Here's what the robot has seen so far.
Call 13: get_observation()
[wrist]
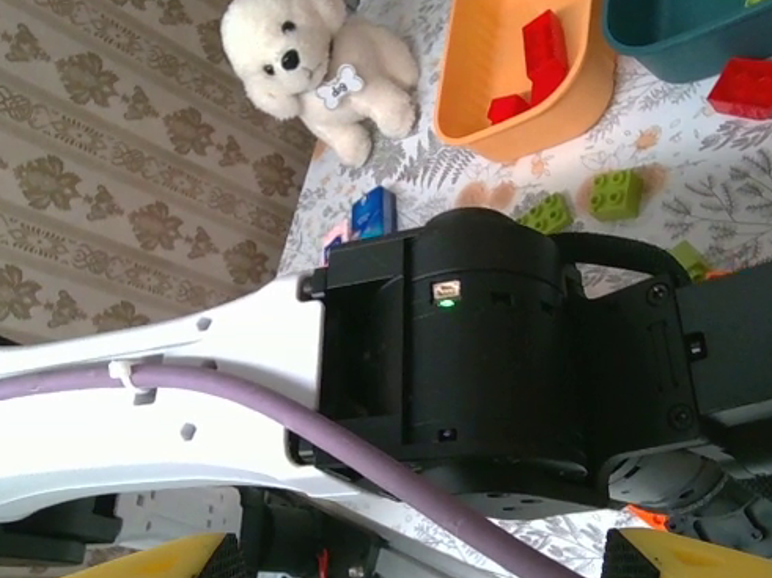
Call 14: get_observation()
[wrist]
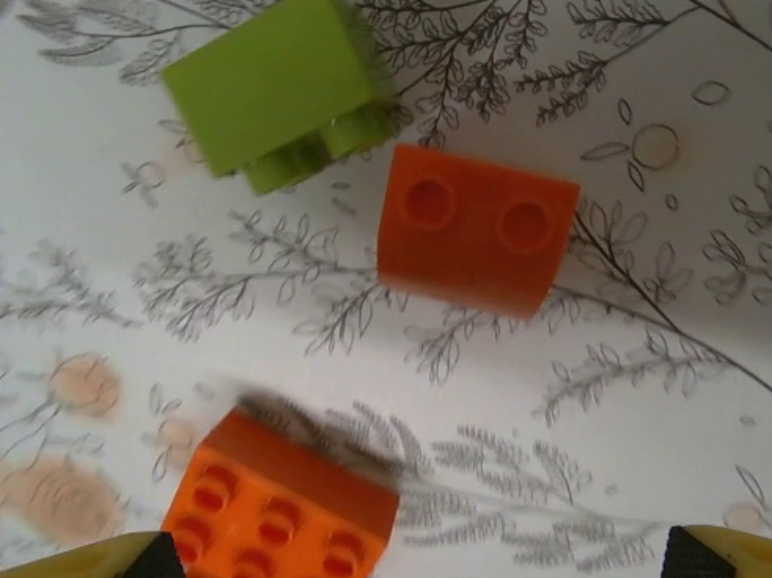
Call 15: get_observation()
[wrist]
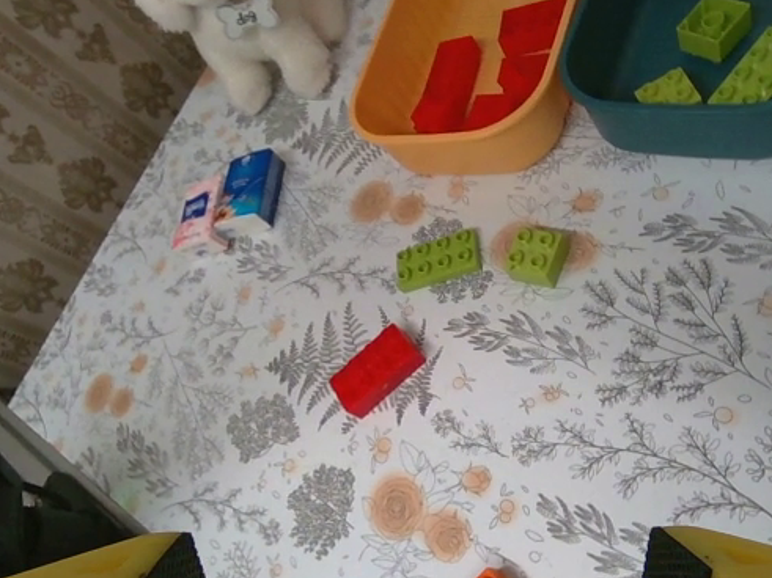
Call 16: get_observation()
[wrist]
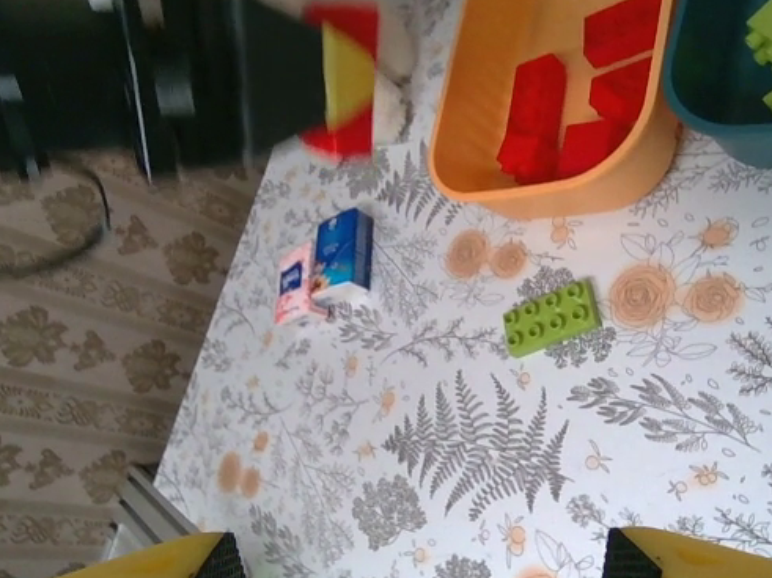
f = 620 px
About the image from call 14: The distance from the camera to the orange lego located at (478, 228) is ten centimetres.
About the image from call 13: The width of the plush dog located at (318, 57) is fourteen centimetres.
